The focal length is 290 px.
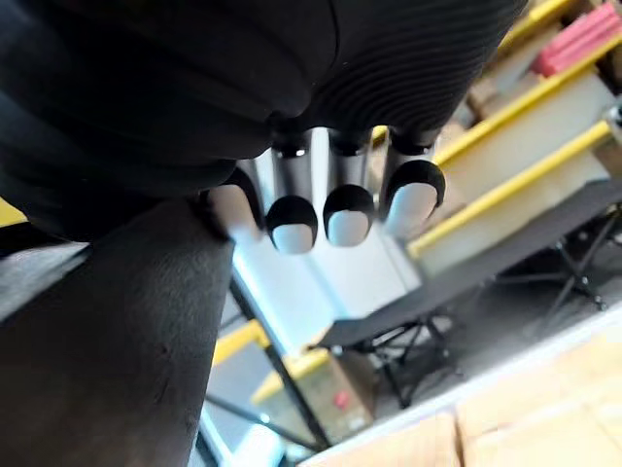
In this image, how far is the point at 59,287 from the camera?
6.4 cm

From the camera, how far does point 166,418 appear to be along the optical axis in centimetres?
8.6

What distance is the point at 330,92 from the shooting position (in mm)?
77

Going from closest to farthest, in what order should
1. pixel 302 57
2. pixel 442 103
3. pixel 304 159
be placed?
1. pixel 302 57
2. pixel 442 103
3. pixel 304 159

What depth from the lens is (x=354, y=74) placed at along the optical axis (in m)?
0.069

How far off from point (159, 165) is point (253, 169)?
0.112 feet

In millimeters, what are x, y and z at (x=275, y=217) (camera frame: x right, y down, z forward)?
(-11, -11, 115)

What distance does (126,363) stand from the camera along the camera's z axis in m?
0.076

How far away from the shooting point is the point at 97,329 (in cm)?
7.0

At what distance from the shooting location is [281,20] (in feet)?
0.167

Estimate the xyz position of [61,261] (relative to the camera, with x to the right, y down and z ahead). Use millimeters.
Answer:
(-57, 4, 68)

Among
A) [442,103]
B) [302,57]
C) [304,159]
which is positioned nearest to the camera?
[302,57]

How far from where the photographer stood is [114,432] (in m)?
0.070

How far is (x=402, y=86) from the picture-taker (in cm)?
7.1

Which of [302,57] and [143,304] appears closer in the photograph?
[302,57]

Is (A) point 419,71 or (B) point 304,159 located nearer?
(A) point 419,71

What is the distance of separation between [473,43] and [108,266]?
101mm

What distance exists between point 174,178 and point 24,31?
1.30 inches

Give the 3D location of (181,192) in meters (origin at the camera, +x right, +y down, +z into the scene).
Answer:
(-0.030, -0.013, 0.072)

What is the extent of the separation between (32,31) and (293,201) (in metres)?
0.085

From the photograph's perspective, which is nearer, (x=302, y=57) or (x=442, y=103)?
(x=302, y=57)

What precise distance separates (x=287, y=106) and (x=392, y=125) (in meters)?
0.040

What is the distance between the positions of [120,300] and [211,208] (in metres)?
0.039
